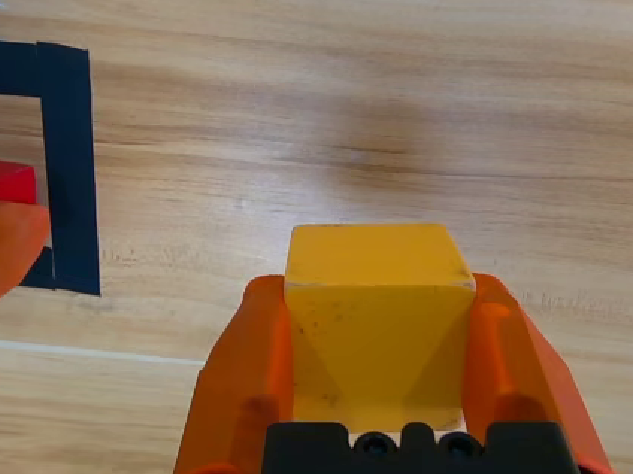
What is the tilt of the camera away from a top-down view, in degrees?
19

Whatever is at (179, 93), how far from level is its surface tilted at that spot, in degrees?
0

